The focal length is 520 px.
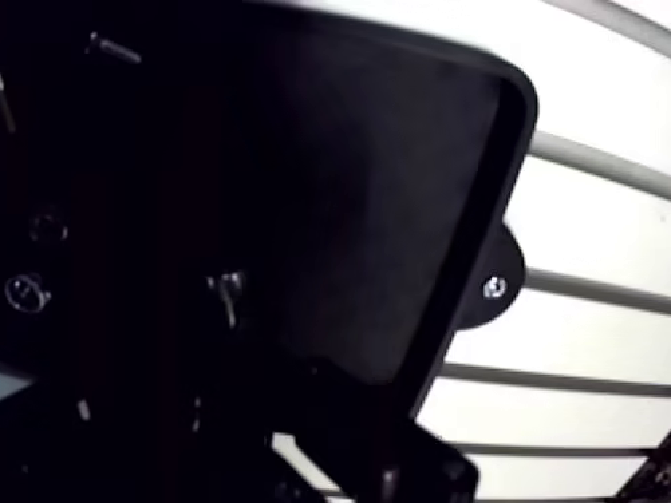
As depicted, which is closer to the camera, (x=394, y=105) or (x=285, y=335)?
(x=394, y=105)

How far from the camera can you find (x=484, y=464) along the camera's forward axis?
24.3cm

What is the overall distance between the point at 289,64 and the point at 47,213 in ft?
0.32

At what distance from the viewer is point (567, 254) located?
178 mm

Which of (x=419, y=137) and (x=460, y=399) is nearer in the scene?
(x=419, y=137)

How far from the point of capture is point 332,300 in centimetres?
18.0

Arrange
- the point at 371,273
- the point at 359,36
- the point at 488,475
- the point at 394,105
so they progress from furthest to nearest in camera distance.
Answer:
the point at 488,475 → the point at 371,273 → the point at 394,105 → the point at 359,36

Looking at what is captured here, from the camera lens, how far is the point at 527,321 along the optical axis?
194 mm

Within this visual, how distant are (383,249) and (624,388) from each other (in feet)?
0.51

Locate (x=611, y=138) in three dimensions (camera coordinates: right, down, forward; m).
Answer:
(0.095, -0.039, 0.155)

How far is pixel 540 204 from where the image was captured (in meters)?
0.17

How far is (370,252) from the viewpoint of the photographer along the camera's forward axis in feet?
0.56

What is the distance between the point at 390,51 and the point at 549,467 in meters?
0.23

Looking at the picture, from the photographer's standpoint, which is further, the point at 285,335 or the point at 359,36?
the point at 285,335

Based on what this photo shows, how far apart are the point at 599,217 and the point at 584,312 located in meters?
0.04

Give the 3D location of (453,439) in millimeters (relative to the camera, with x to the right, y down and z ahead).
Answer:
(57, 89, 229)

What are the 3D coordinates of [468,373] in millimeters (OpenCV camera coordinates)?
(57, 52, 210)

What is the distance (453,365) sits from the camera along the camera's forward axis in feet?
0.68

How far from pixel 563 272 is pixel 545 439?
0.10 metres

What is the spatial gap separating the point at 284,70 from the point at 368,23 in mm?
28

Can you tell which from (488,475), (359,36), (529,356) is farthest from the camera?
(488,475)

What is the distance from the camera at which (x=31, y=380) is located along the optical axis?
0.21 m

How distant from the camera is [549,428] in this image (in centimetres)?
22.9
